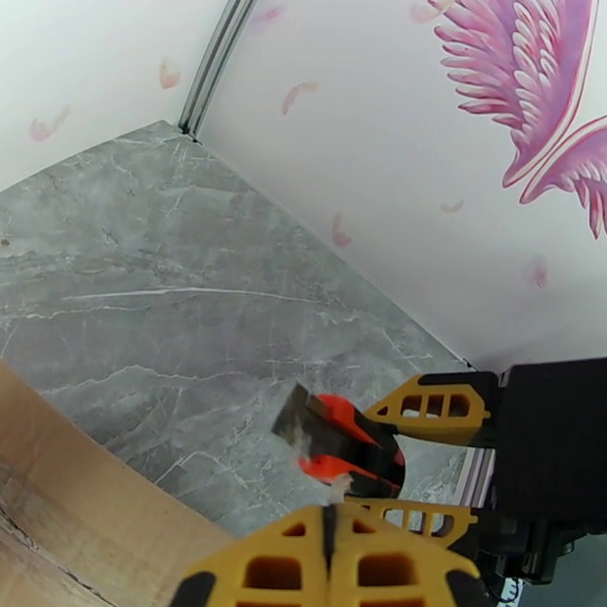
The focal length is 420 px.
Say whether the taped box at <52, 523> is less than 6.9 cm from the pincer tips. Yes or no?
No.
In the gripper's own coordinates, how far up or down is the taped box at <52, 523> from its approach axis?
6.3 cm down.
